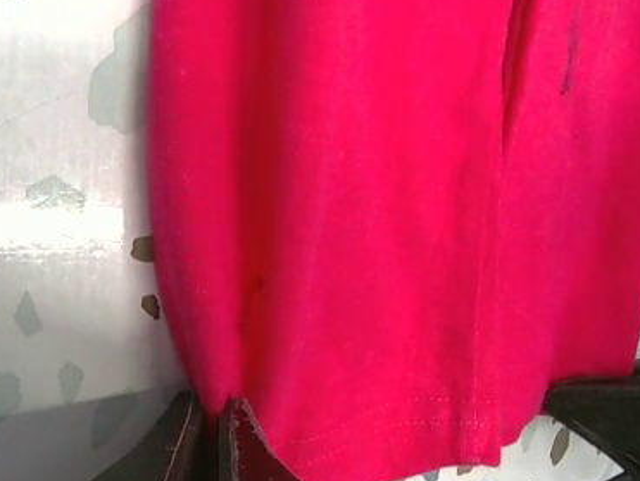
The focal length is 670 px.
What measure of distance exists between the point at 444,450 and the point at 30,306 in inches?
5.19

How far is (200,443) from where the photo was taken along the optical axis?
0.11 metres

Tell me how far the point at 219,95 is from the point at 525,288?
125 mm

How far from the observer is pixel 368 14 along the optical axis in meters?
0.15

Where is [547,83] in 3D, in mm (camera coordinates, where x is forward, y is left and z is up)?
(195, -62, 43)

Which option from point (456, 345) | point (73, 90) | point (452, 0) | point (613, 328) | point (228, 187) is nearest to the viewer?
point (73, 90)

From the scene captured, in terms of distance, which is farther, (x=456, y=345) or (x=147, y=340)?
(x=456, y=345)

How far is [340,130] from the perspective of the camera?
143 mm

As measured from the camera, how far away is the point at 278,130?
0.13 m

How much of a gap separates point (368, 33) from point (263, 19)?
27 mm

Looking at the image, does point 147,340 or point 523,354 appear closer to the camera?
point 147,340

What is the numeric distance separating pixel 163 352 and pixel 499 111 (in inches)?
4.19

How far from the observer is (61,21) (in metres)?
0.11

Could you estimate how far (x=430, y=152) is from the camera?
0.564 ft

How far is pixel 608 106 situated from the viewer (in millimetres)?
222

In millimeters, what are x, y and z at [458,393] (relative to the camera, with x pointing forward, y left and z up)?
(195, -39, -44)

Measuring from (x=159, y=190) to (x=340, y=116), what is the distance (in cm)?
4.1

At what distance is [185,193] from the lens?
12.7 centimetres

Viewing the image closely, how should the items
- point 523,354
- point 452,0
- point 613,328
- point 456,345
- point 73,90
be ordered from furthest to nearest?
point 613,328 → point 523,354 → point 456,345 → point 452,0 → point 73,90

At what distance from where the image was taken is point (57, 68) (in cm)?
11.0

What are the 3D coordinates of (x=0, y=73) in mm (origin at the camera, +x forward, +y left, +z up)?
(104, 51, 27)
